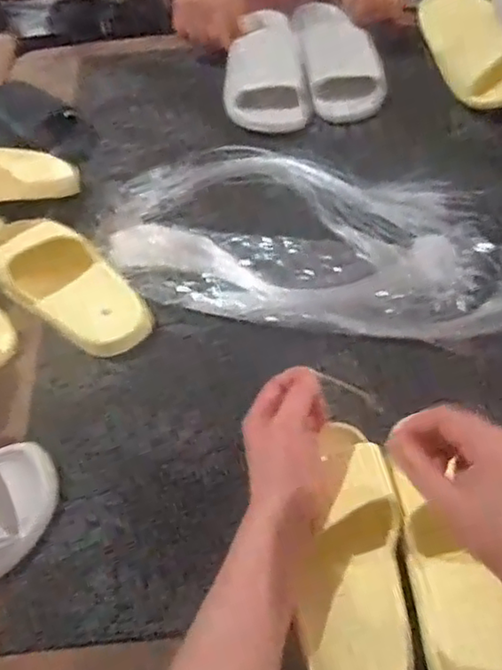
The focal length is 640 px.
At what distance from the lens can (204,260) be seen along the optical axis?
731 millimetres

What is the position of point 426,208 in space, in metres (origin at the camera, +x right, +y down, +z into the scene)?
(0.209, -0.147, 0.777)

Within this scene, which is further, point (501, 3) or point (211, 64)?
point (211, 64)

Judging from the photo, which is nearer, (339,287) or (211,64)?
(339,287)

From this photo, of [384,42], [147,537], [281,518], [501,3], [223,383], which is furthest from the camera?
[384,42]

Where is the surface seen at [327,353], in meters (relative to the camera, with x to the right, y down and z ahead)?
(0.080, 0.021, 0.662)

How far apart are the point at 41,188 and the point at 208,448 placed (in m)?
0.40

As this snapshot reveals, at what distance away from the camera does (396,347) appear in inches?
25.93

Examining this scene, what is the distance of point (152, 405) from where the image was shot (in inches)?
25.45

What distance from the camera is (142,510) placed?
576 mm

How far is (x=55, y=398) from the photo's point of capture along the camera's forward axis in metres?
0.66

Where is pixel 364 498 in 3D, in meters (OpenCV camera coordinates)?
(0.091, 0.131, 0.499)

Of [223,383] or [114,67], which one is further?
[114,67]

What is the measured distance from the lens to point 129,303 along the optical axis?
712 mm

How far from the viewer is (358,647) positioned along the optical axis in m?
0.46

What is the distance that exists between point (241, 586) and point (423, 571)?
159 mm

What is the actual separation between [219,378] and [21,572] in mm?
253

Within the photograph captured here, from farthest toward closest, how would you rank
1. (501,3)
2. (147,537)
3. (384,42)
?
(384,42) → (501,3) → (147,537)

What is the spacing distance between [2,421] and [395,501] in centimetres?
40.3

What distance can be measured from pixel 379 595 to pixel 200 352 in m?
0.31

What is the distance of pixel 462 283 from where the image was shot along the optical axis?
696 mm

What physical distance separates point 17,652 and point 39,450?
17.7 centimetres

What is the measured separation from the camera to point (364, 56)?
36.97 inches
